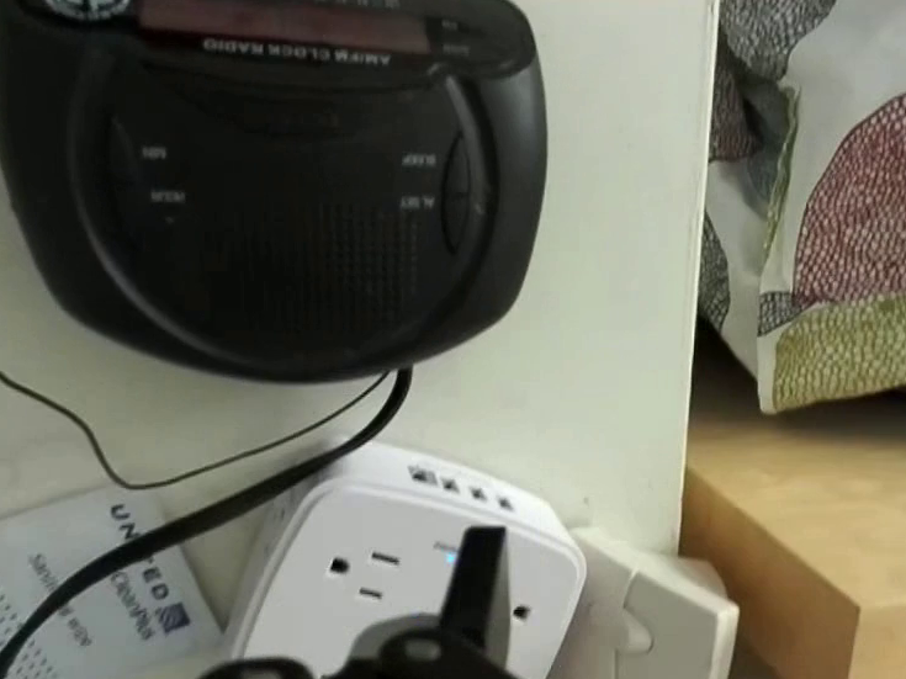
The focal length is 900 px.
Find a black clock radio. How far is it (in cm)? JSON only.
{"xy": [275, 147], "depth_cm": 22.0}
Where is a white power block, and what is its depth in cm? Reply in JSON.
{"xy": [358, 545], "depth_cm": 27.3}
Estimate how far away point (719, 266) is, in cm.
44.2
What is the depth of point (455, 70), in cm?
23.4
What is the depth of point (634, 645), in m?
0.310
